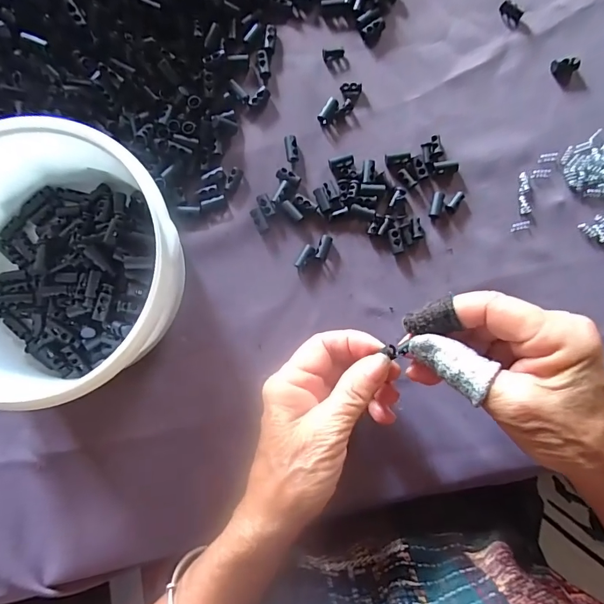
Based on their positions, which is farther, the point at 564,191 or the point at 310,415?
the point at 564,191

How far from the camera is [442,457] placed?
0.280 m

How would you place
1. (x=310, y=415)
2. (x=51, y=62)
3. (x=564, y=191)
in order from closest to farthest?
(x=310, y=415) → (x=51, y=62) → (x=564, y=191)

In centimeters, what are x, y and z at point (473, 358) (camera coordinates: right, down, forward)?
(8.8, 2.9, 20.4)

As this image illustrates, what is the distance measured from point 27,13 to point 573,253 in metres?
0.405

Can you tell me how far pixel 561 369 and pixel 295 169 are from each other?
0.217 meters

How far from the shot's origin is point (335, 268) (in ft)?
0.970

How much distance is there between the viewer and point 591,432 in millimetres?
184

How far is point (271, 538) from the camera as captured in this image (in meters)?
0.217

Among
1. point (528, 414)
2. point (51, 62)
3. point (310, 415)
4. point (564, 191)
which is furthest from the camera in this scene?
point (564, 191)

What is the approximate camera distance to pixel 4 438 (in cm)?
28.3

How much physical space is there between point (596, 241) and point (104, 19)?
38.2 cm

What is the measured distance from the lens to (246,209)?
30.1 cm

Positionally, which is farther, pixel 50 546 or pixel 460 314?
pixel 50 546

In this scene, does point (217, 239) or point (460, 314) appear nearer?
point (460, 314)

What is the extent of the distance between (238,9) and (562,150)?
10.54 inches

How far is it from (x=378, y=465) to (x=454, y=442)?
5.6cm

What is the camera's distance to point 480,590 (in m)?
0.230

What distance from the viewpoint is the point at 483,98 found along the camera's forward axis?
1.002ft

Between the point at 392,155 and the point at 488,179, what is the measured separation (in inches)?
2.98

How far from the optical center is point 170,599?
235 mm

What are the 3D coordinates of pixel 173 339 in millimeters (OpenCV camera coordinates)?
(-93, 27, 288)

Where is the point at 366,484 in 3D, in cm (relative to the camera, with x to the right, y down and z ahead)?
(4.5, 12.8, 27.8)
